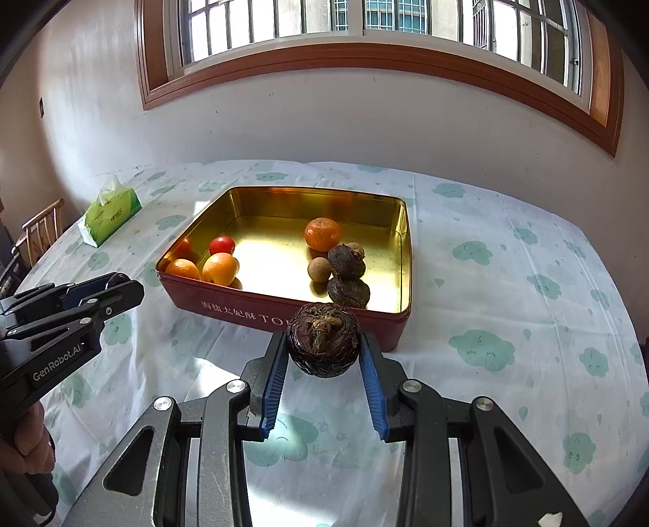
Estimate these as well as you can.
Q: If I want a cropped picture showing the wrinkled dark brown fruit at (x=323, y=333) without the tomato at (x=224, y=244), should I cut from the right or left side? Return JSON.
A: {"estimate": "left"}
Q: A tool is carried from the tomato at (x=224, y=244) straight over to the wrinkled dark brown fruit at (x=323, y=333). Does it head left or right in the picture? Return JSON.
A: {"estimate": "right"}
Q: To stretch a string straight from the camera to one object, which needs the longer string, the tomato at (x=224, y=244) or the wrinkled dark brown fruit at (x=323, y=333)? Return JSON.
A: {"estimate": "the tomato"}
